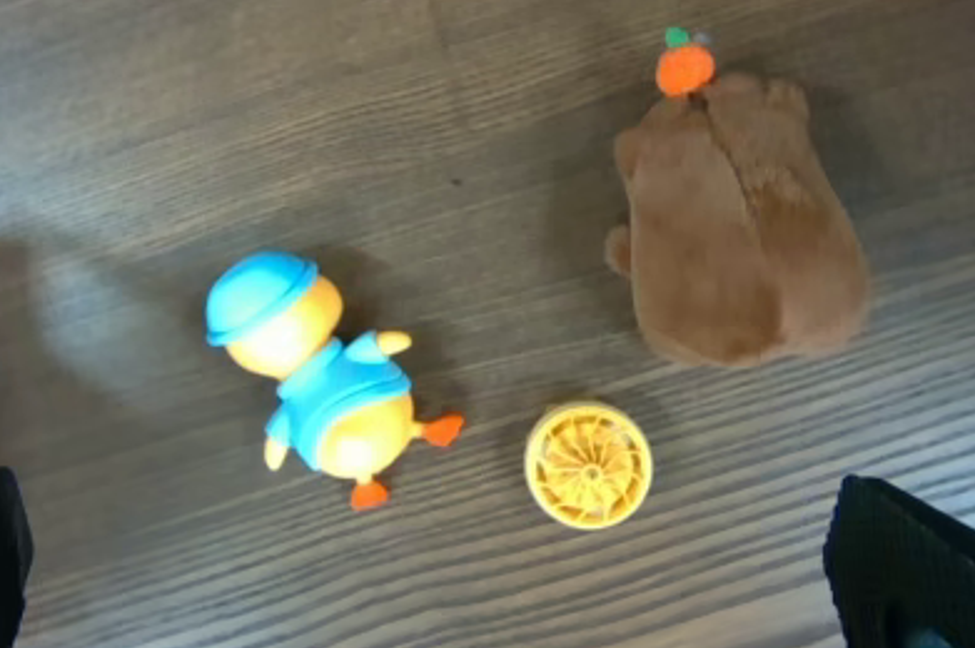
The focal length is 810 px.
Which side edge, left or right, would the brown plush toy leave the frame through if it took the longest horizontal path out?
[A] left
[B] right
A

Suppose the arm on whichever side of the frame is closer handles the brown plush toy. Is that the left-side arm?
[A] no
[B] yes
A

